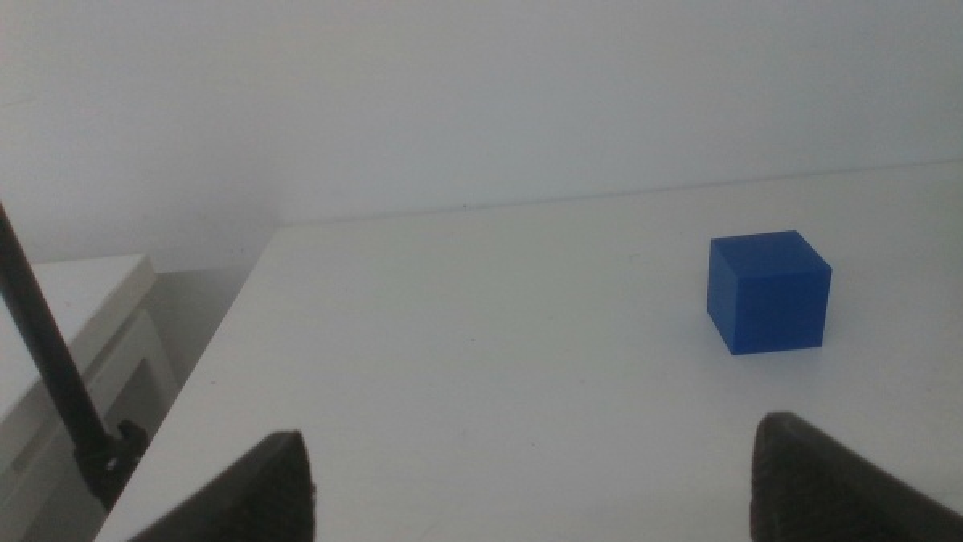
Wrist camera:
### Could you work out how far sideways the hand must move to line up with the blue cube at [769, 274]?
Around 128 millimeters to the right.

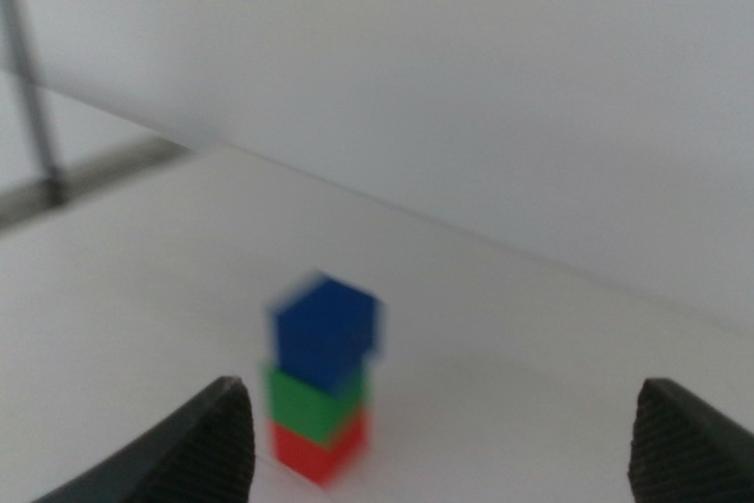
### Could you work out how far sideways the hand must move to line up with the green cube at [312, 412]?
Around 72 millimeters to the left.

